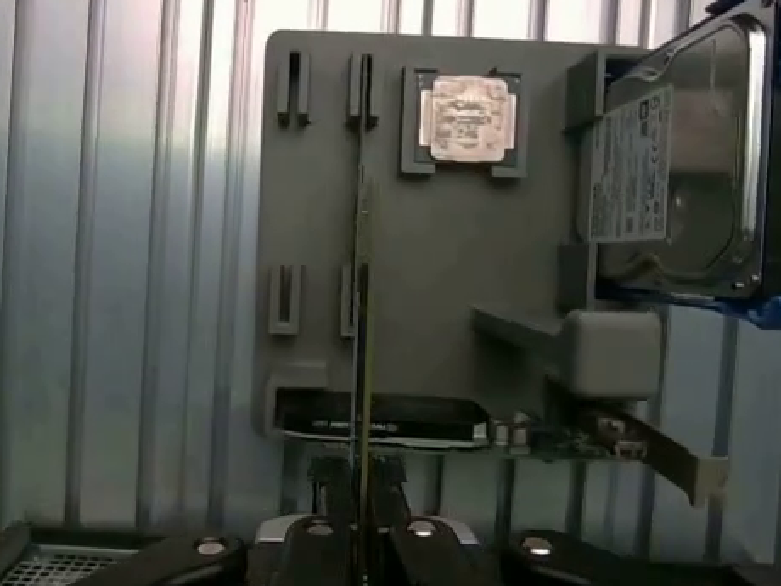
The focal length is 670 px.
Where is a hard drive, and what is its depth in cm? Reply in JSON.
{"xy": [700, 128], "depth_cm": 23.9}
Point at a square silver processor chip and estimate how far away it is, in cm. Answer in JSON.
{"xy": [466, 112], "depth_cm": 33.8}
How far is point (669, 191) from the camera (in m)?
0.258
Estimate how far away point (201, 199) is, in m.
0.359
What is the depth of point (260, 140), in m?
0.358
